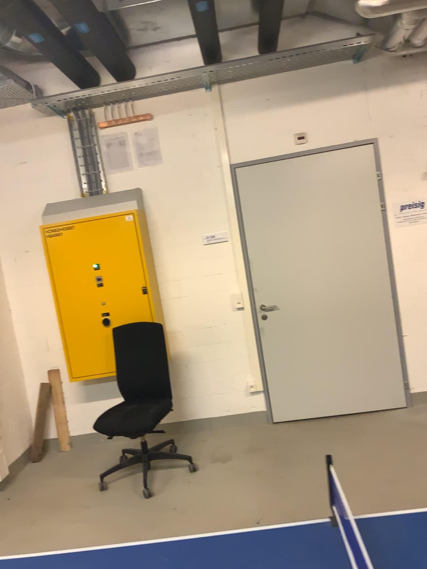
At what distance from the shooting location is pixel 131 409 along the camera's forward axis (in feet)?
11.3

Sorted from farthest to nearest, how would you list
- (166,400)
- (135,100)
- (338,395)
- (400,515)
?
(338,395) → (135,100) → (166,400) → (400,515)

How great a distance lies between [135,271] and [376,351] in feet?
6.91

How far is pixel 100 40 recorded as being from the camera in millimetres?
3148

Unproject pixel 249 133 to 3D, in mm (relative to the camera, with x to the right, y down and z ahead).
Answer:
(303, -1201, 3918)

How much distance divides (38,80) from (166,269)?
188 centimetres

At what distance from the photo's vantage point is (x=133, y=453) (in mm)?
3854

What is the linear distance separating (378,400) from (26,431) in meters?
3.03

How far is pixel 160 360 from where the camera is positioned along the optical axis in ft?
11.9

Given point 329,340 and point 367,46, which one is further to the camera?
point 329,340

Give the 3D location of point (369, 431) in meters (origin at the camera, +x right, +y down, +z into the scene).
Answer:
(1.21, 1.18, 3.65)

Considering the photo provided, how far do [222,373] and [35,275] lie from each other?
1.85m

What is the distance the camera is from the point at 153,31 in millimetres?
3896

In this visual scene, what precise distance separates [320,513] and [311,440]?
2.91ft

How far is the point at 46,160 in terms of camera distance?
4.07m

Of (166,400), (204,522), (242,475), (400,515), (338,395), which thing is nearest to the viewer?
(400,515)

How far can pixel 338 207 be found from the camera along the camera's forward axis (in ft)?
12.8

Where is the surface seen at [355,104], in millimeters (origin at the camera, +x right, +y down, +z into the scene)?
(1163, -1410, 3836)

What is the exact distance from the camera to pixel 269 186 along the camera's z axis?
155 inches

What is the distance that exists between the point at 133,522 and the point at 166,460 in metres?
0.76

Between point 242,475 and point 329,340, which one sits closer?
point 242,475

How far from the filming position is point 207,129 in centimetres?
395

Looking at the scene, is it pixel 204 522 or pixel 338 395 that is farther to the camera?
pixel 338 395
